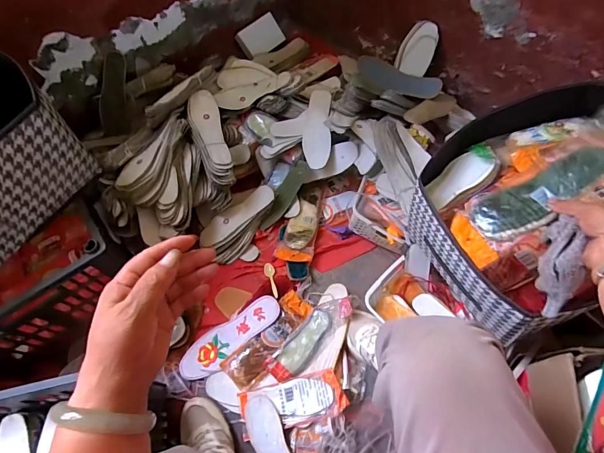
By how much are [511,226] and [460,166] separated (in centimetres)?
22.3

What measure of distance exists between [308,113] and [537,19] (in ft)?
1.839

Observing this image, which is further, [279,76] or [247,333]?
[279,76]

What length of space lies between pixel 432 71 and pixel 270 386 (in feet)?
3.209

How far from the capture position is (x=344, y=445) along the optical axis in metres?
0.690

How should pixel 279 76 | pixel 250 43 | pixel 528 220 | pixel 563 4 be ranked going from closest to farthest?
pixel 528 220
pixel 563 4
pixel 279 76
pixel 250 43

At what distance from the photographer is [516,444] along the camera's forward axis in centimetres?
30.1

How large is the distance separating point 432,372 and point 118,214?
701mm

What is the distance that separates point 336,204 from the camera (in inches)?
38.27

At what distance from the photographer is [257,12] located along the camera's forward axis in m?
1.277

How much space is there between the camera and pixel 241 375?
0.757m

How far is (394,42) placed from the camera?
1.138m

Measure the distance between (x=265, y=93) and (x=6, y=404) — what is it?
838 mm

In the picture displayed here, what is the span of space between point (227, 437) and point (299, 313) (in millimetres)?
281

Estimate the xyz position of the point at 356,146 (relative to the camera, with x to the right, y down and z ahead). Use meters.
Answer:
(0.134, -0.197, 0.893)

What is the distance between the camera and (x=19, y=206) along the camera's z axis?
1.988 ft

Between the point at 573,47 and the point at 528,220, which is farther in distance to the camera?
the point at 573,47

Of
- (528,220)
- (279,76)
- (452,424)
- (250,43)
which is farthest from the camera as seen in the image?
(250,43)

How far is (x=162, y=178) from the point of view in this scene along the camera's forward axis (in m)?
0.811

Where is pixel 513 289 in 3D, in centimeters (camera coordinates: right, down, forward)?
(32.7, 9.7, 56.2)

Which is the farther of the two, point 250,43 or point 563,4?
point 250,43

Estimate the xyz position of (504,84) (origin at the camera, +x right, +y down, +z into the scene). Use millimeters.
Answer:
(547, -382, 979)

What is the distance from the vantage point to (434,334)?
34.7 cm
